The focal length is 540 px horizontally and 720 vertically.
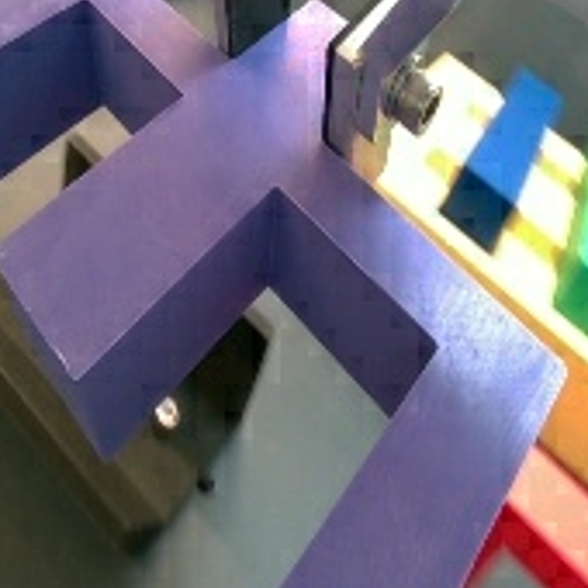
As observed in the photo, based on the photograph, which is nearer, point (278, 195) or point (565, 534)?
point (278, 195)

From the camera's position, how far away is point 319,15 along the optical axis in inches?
5.74

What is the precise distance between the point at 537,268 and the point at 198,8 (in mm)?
345

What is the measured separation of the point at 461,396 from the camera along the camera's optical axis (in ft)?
0.33

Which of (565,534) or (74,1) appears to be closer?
(74,1)

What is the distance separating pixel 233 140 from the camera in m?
0.12

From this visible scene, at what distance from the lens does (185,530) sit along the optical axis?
0.21 meters

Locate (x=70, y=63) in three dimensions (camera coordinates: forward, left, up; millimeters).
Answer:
(147, 63, 49)

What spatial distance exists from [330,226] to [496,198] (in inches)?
8.43

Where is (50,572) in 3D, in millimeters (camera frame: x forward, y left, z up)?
(188, 85, -73)

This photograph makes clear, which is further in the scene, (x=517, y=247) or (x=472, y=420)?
(x=517, y=247)

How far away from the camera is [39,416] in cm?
17.6

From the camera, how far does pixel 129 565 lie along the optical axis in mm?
200

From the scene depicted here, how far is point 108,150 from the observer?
329 millimetres

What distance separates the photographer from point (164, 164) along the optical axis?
11.6 centimetres

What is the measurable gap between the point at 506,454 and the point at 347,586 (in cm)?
3.4

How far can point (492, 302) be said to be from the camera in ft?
0.36

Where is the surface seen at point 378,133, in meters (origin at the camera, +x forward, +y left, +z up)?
(0.121, -0.019, 0.027)

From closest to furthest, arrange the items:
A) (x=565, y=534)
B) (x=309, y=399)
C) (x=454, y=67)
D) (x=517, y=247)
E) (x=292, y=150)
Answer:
(x=292, y=150) → (x=565, y=534) → (x=309, y=399) → (x=517, y=247) → (x=454, y=67)

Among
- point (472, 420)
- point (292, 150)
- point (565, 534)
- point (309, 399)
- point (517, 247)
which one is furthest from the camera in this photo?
point (517, 247)

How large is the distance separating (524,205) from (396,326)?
293 mm

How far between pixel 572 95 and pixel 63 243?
0.54 m

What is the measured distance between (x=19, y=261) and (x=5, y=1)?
6.9 cm
